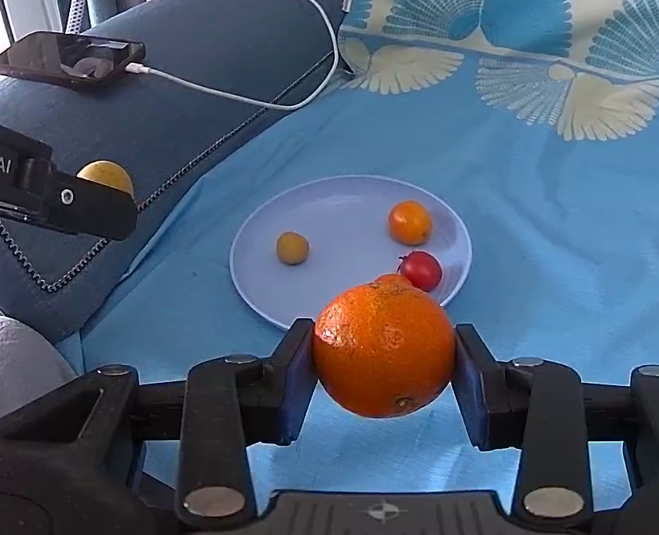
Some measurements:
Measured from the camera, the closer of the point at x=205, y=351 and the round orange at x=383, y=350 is the round orange at x=383, y=350.
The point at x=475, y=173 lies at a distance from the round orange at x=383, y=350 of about 45.6 cm.
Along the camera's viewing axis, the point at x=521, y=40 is 67.2 cm out.
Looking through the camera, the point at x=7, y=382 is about 34.2 cm away.
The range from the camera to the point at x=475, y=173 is 53.9 cm.
